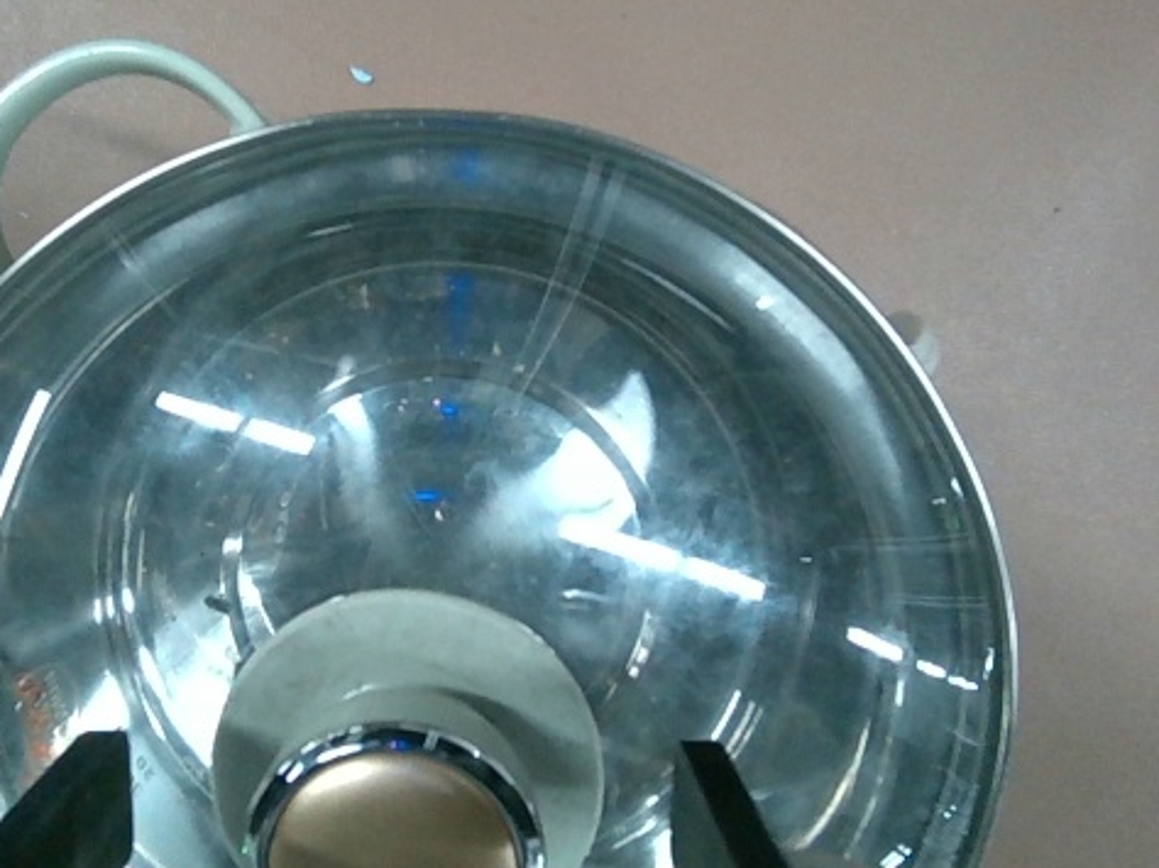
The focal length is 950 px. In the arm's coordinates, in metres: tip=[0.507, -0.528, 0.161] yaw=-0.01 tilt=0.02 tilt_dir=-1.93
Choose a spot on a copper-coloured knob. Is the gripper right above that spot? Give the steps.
Copper-coloured knob: pixel (399, 859)
Where the gripper would land: (403, 791)
Gap right in the image ≈ 0.002 m
Gap up in the image ≈ 0.003 m
Image right, in the arm's axes = (cos(yaw), sin(yaw)) = (cos(-0.01), sin(-0.01)) = (1.000, -0.010)
Image up, in the arm's axes = (-sin(yaw), cos(yaw)) = (0.010, 1.000)
Move = gap right × image right + gap up × image up = 0.002 × (1.000, -0.010) + 0.003 × (0.010, 1.000) = (0.002, 0.003) m
Goal = tip + move = (0.507, -0.528) + (0.002, 0.003) = (0.509, -0.525) m
Length of the move = √(0.002² + 0.003²) = 0.004 m
Lined up (within 0.02 m)? 0.004 < 0.02, so yes
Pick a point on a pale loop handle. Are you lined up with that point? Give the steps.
Pale loop handle: pixel (35, 89)
Where the gripper would land: (403, 791)
Gap right in the image ≈ -0.074 m
Gap up in the image ≈ 0.130 m
Image right, in the arm's axes = (cos(yaw), sin(yaw)) = (cos(-0.01), sin(-0.01)) = (1.000, -0.010)
Image up, in the arm's axes = (-sin(yaw), cos(yaw)) = (0.010, 1.000)
Move = gap right × image right + gap up × image up = -0.074 × (1.000, -0.010) + 0.130 × (0.010, 1.000) = (-0.073, 0.131) m
Goal = tip + move = (0.507, -0.528) + (-0.073, 0.131) = (0.434, -0.397) m
Length of the move = √((-0.073)² + 0.131²) = 0.150 m
Lined up (within 0.02 m)? 0.150 ≥ 0.02, so no
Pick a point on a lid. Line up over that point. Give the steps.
Lid: pixel (407, 424)
Where the gripper would land: (403, 791)
Gap right in the image ≈ -0.001 m
Gap up in the image ≈ 0.059 m
Image right, in the arm's axes = (cos(yaw), sin(yaw)) = (cos(-0.01), sin(-0.01)) = (1.000, -0.010)
Image up, in the arm's axes = (-sin(yaw), cos(yaw)) = (0.010, 1.000)
Move = gap right × image right + gap up × image up = -0.001 × (1.000, -0.010) + 0.059 × (0.010, 1.000) = (0.000, 0.059) m
Goal = tip + move = (0.507, -0.528) + (0.000, 0.059) = (0.507, -0.469) m
Length of the move = √(0.000² + 0.059²) = 0.059 m
Lined up already (within 0.02 m)? 0.059 ≥ 0.02, so no
